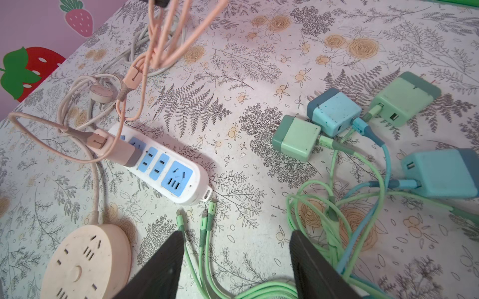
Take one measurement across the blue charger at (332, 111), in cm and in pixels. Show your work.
Physical span ≈ 4.9 cm
Endpoints: (317, 96), (348, 126)
Span in pixels = √((348 - 317)² + (126 - 96)²) = 43 px
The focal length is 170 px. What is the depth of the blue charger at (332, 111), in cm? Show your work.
Depth = focal length × physical span / span in pixels = 170 × 4.9 / 43 = 19.4 cm
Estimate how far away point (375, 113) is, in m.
0.196
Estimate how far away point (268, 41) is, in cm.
30.2
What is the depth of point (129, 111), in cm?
32.4
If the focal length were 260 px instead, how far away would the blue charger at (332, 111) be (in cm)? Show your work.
Depth = focal length × physical span / span in pixels = 260 × 4.9 / 43 = 29.6 cm
